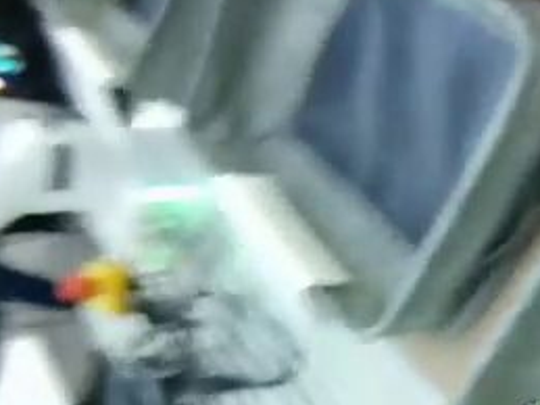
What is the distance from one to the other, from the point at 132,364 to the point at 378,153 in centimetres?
59.0

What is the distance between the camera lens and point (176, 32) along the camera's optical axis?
0.63 m

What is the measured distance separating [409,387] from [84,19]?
1.754ft

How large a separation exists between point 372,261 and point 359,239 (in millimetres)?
24

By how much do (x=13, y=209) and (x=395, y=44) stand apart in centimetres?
52.0

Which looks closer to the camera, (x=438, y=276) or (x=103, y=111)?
(x=438, y=276)

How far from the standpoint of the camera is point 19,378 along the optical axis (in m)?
1.17

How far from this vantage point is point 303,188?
611 mm

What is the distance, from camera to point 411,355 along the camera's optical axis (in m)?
0.55

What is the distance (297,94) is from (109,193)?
39.1cm

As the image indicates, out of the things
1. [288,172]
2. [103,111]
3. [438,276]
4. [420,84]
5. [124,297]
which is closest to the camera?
[438,276]

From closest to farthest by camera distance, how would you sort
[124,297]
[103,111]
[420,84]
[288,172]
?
[420,84] → [288,172] → [103,111] → [124,297]

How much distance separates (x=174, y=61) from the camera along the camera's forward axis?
642mm

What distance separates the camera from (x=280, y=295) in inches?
34.34

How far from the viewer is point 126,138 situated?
92.9 cm

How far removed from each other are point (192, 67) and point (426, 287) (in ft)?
1.00

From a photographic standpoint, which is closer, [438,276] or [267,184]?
[438,276]

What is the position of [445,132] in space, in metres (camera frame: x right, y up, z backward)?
(0.123, 0.050, -0.526)

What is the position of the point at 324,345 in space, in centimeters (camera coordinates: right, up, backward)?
(5.9, -15.5, -81.8)

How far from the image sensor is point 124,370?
3.485ft

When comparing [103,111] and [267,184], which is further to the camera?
[103,111]

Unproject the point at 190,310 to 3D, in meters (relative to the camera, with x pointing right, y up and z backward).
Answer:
(-0.104, -0.140, -0.987)

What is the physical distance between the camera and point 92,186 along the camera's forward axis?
94.2 cm
